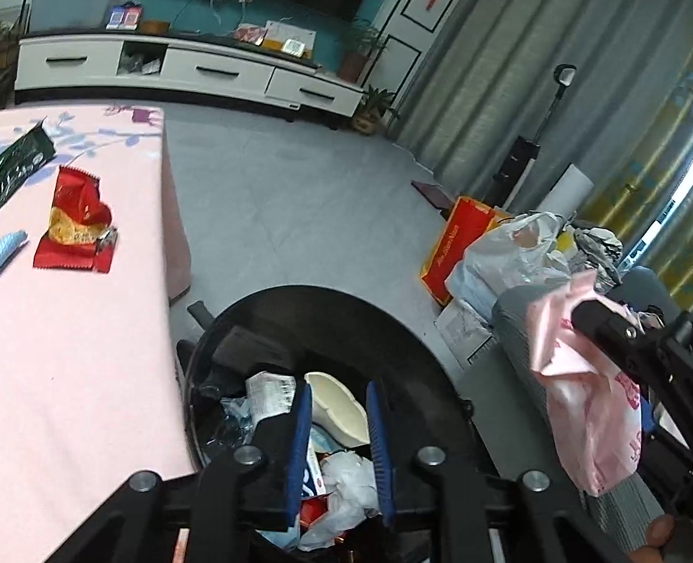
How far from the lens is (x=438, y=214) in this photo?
5.861 feet

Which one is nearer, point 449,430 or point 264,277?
point 449,430

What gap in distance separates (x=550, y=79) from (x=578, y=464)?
216.2 centimetres

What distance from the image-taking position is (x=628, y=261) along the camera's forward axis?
4.056 ft

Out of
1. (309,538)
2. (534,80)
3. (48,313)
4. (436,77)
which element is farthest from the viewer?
(436,77)

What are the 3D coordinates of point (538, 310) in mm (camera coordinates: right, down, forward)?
(84, 11, 134)

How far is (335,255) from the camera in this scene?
109.3cm

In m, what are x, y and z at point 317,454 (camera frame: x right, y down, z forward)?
(-0.027, 0.165, 0.300)

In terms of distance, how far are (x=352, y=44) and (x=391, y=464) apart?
2.40 metres

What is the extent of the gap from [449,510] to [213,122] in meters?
1.77

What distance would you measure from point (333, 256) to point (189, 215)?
0.46 m

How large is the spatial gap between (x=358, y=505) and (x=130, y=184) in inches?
14.75

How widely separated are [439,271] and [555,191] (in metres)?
0.82

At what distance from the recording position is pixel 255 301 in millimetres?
246

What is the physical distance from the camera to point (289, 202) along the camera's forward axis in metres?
1.21

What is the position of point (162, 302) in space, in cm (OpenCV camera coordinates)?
(-12.8, 1.3, 21.5)

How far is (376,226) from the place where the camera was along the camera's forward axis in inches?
53.78

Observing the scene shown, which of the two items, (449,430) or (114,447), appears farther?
(449,430)

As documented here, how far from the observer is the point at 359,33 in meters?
1.82

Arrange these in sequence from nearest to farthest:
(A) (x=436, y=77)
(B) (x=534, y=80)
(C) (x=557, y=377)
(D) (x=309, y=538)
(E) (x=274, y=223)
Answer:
1. (C) (x=557, y=377)
2. (D) (x=309, y=538)
3. (E) (x=274, y=223)
4. (B) (x=534, y=80)
5. (A) (x=436, y=77)

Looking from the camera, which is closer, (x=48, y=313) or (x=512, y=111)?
(x=48, y=313)

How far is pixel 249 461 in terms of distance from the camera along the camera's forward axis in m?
0.07

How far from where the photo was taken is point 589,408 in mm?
121
